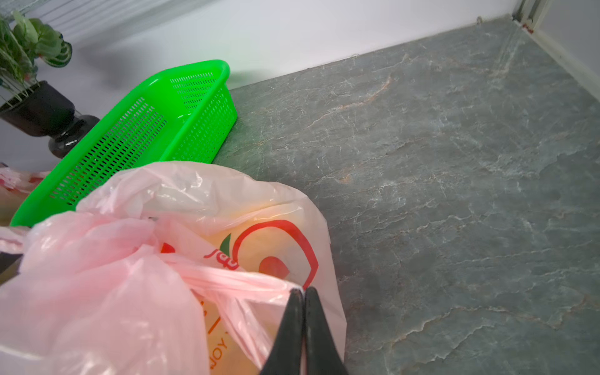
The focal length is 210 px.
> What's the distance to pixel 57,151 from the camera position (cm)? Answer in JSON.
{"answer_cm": 41.6}
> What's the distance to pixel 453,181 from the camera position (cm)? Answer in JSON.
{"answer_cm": 25.3}
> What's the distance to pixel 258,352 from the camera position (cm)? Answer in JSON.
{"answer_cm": 6.1}
